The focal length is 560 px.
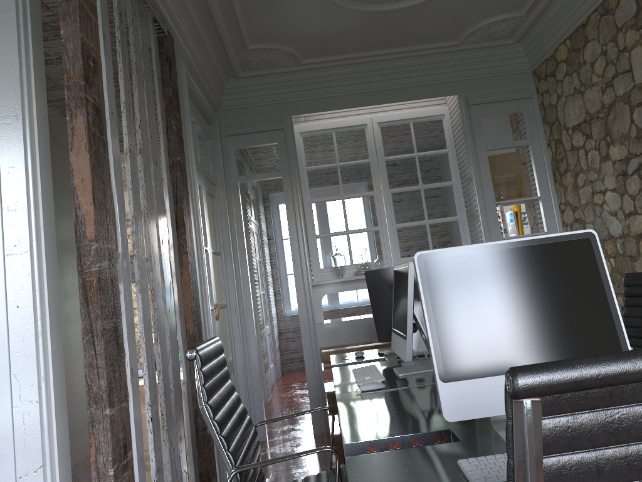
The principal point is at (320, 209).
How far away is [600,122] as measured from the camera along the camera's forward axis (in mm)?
3910

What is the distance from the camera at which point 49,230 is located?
215 cm

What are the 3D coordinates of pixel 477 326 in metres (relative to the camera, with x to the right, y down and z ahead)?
(0.39, 0.29, 1.38)

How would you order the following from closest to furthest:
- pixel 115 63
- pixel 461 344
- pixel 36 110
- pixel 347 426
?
pixel 461 344 < pixel 347 426 < pixel 36 110 < pixel 115 63

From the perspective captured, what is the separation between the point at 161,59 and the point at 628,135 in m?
2.97

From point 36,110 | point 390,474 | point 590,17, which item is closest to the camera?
point 390,474

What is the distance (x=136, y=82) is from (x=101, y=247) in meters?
1.11

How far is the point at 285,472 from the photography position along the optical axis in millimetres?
3617

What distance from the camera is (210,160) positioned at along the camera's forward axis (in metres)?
4.53

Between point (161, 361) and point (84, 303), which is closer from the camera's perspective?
point (84, 303)

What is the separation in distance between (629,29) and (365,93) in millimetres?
2096

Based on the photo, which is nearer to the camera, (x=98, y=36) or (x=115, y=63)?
(x=98, y=36)

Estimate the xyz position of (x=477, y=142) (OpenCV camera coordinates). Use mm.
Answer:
(1356, -582, 4814)

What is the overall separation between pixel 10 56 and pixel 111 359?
1258mm

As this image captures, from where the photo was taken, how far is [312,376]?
14.9 ft

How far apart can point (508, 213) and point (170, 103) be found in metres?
3.14

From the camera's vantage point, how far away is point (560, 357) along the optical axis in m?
1.35

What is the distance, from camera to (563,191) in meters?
4.60

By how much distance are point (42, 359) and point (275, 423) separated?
3.34 meters

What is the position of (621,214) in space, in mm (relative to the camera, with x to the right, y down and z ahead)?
(2061, 34, 3806)

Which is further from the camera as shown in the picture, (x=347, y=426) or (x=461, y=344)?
(x=347, y=426)

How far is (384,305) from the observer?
3108mm

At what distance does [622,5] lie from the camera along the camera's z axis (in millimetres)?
3468
